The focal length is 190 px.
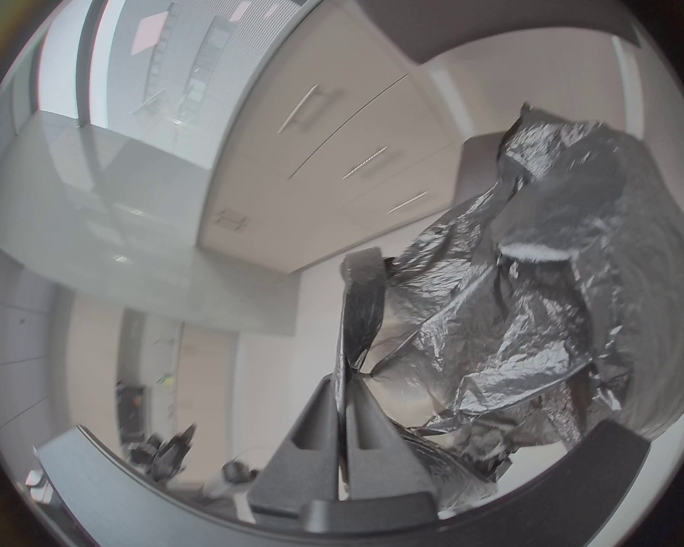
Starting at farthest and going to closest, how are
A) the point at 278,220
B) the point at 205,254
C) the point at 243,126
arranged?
the point at 205,254
the point at 278,220
the point at 243,126

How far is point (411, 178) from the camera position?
1.779ft

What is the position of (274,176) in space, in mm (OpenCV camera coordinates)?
(-214, -311, 555)

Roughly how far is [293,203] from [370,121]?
0.41 meters

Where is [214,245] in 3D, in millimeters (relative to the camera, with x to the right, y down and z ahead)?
(-751, -168, 991)

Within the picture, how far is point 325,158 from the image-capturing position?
494 millimetres

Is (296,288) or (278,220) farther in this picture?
(296,288)

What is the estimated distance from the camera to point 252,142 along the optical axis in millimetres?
430

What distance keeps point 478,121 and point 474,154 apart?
20.6 cm

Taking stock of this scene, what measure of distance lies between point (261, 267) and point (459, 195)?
1235 mm

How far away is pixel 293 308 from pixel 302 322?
0.468 ft

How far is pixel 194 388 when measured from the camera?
1694mm

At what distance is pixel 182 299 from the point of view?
0.85 metres

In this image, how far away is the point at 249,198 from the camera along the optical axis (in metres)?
0.65

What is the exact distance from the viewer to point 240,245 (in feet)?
3.27

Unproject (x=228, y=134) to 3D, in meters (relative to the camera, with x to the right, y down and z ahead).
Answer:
(-0.302, -0.370, 0.394)

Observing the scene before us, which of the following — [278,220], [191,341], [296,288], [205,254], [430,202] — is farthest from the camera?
[191,341]

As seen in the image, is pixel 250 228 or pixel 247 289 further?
pixel 247 289

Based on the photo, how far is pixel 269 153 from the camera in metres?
0.47

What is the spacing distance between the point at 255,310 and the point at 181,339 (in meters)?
1.58

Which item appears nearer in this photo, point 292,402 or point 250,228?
point 250,228

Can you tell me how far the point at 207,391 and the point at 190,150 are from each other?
2.48 metres

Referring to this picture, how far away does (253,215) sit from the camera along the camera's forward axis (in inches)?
29.37
